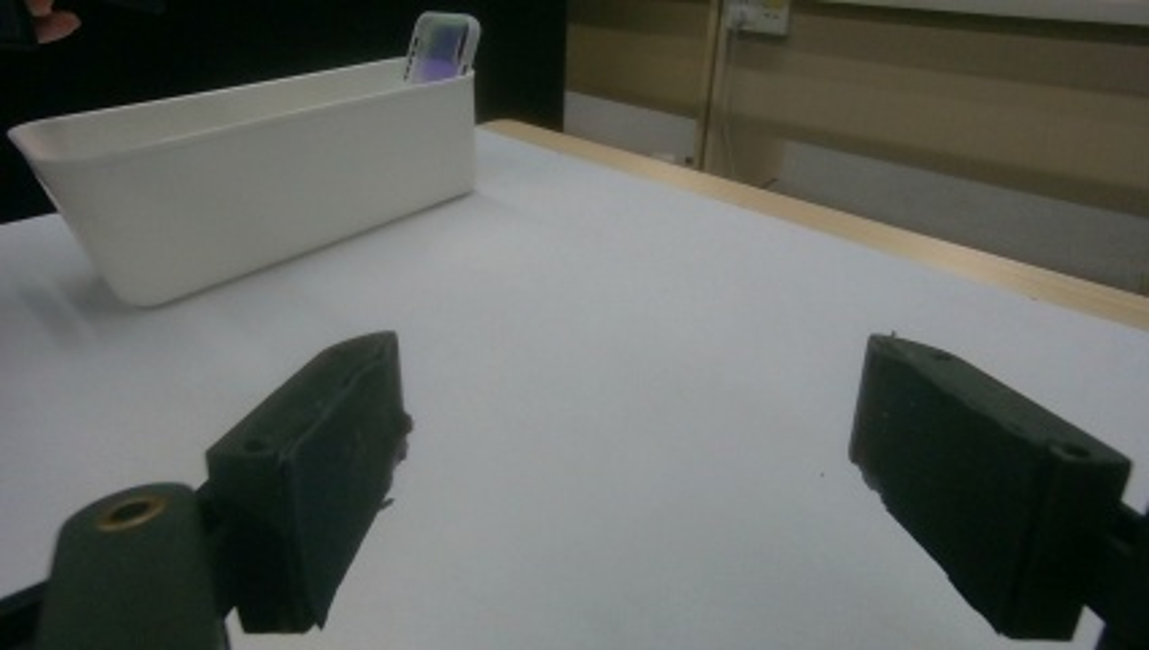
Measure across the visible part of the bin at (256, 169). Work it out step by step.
Physical span ≈ 26.1 cm
Edge pixels: (67, 221), (472, 108)
Span in pixels = √((472 - 67)² + (221 - 108)²) = 420 px
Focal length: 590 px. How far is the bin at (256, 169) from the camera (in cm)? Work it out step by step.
Distance = focal length × physical span / span in pixels = 590 × 26.1 / 420 = 36.7 cm
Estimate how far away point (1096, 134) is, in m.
1.158
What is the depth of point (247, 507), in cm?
6.2
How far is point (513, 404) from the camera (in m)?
0.284
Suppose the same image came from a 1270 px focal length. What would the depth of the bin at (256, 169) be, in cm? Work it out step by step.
Distance = focal length × physical span / span in pixels = 1270 × 26.1 / 420 = 78.9 cm
